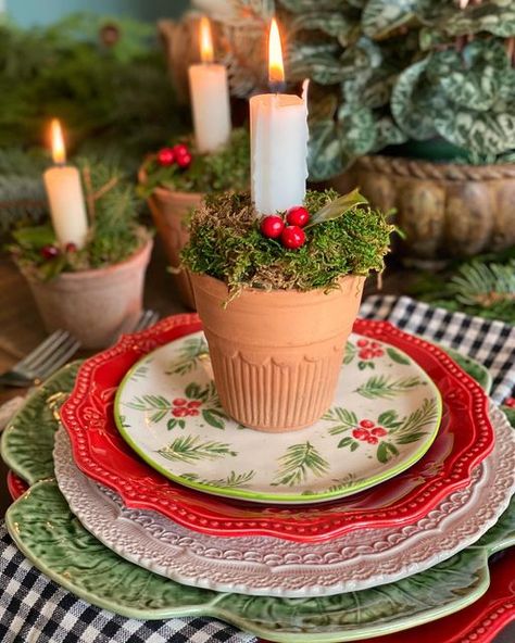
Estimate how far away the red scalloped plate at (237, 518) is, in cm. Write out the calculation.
Endpoints: (60, 421), (492, 434)
True size ≈ 29.8 cm
Apparent size = √((492 − 60)² + (434 − 421)²) = 432 px
Focal length ≈ 800 px
Distance from the camera = focal length × true size ÷ apparent size = 800 × 29.8 ÷ 432 = 55.2 cm
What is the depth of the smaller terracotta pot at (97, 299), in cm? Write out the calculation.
Endpoints: (28, 286), (153, 244)
True size ≈ 15.6 cm
Apparent size = √((153 − 28)² + (286 − 244)²) = 132 px
Distance from the camera = focal length × true size ÷ apparent size = 800 × 15.6 ÷ 132 = 94.5 cm
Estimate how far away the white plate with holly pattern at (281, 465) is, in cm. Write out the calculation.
Endpoints: (112, 414), (441, 414)
True size ≈ 25.0 cm
Apparent size = 441 − 112 = 329 px
Distance from the camera = focal length × true size ÷ apparent size = 800 × 25.0 ÷ 329 = 60.8 cm
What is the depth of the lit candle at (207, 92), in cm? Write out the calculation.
Endpoints: (201, 17), (215, 151)
True size ≈ 16.9 cm
Apparent size = √((215 − 201)² + (151 − 17)²) = 135 px
Distance from the camera = focal length × true size ÷ apparent size = 800 × 16.9 ÷ 135 = 100.1 cm
